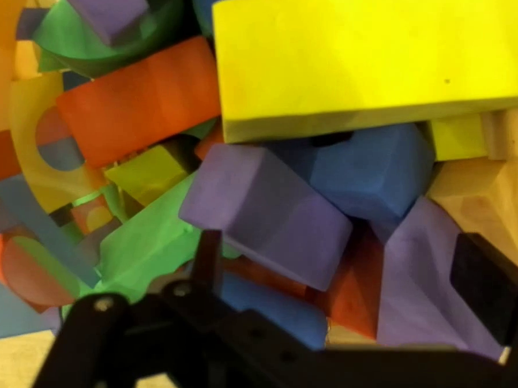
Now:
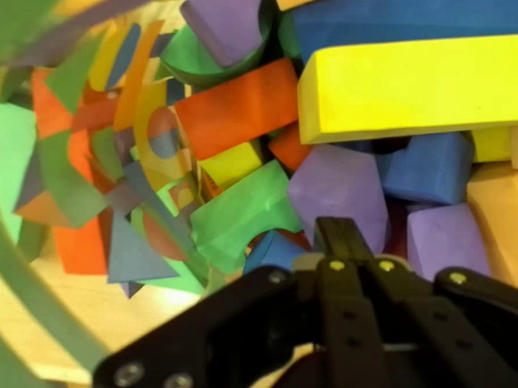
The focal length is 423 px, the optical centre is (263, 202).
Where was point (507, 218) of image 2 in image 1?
[488, 226]
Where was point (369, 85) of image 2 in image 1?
[288, 52]
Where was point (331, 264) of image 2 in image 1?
on the gripper
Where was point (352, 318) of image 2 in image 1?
on the gripper
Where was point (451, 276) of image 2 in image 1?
on the gripper
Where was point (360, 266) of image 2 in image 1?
on the gripper
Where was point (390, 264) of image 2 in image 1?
on the gripper
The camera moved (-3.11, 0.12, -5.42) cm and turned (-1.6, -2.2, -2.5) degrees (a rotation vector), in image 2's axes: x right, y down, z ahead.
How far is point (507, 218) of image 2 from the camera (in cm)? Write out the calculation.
Same point in image 1: (488, 226)
Lens distortion: small
Corrected for the turn = (488, 226) rotated by (1.6, 2.2, 2.5) degrees = (508, 225)
Parallax in y = 225 − 218 = 7 px, too small to triangulate
Depth ≈ 24.0 cm
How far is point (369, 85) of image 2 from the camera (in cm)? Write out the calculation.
Same point in image 1: (288, 52)
Lens distortion: small
Corrected for the turn = (288, 52) rotated by (1.6, 2.2, 2.5) degrees = (312, 40)
Parallax in x = 312 − 369 = -57 px
Pixels from centre = 312 − 263 = 49 px
Depth = (focal length × move right − pixels from centre × move ahead) / parallax = (423 × (-3.11) − 49 × (-5.42)) / (-57) = (-1315.53 − (-265.58)) / (-57) = -1049.95 / (-57) = 18.4 cm
